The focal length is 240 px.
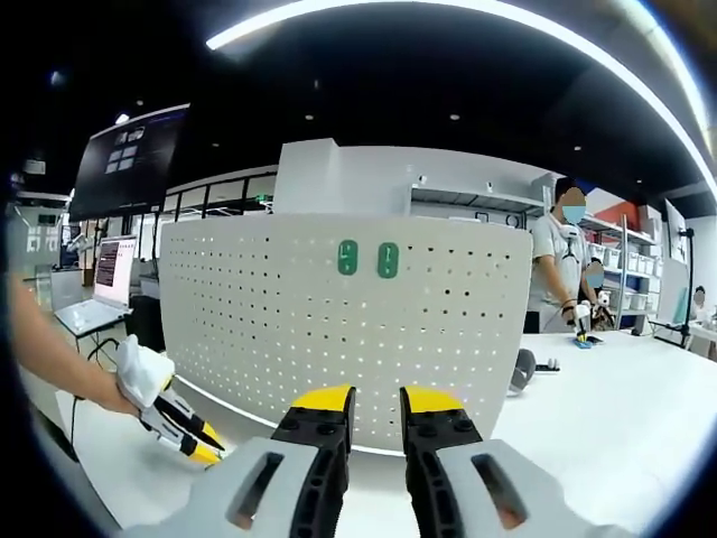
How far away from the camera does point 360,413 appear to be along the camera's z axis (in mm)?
314

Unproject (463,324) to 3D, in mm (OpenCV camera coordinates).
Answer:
(116, 63, 283)

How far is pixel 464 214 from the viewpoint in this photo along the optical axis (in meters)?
2.631

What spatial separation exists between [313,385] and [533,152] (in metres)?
3.374

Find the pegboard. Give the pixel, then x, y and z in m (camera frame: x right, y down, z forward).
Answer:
(336, 336), at (-0.048, 0.084, 0.312)

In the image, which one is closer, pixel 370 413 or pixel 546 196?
pixel 370 413

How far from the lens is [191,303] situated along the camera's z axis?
1.192ft

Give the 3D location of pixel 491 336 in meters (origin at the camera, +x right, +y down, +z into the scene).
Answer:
(0.157, 0.081, 0.277)

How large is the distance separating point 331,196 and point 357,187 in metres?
0.353

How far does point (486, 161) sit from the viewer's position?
8.283 ft

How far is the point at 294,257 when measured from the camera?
0.317 metres

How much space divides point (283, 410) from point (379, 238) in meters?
0.325

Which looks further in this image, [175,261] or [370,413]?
[175,261]

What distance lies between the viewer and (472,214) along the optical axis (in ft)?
8.630

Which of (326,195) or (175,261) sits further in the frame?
(326,195)

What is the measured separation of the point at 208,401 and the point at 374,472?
1.187 feet

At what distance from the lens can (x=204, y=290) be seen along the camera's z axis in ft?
1.160

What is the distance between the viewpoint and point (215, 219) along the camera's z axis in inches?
13.43
